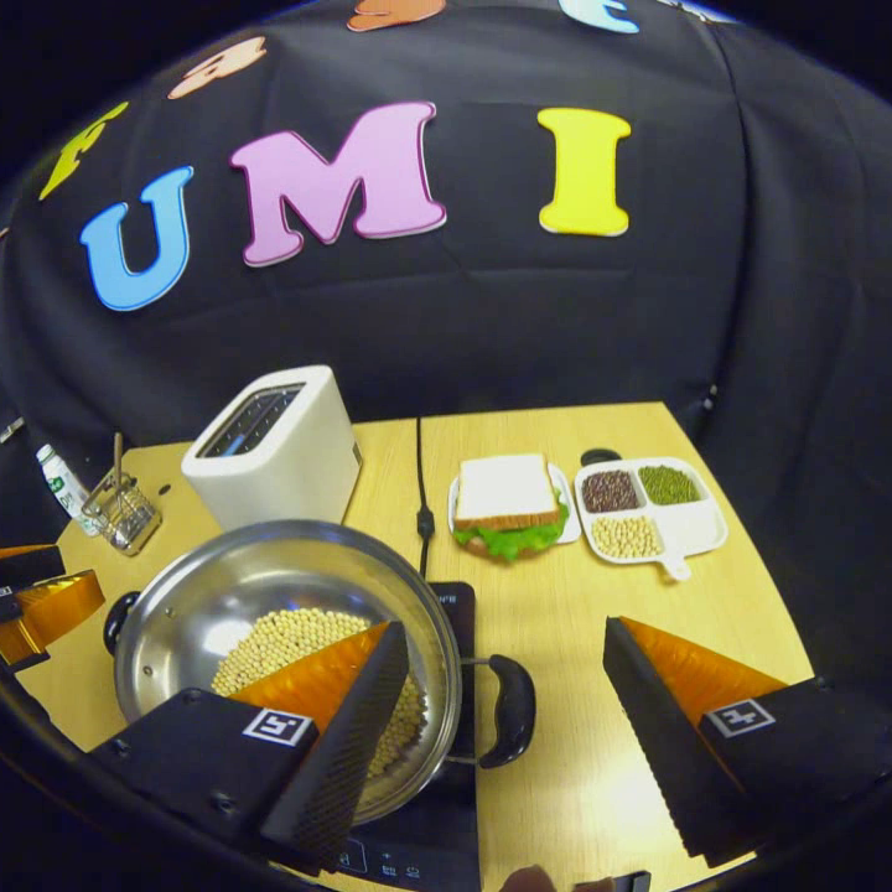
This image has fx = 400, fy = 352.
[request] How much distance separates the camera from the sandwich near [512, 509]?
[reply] Roughly 377 millimeters.
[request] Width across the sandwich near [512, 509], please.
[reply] Best guess: 108 millimeters.
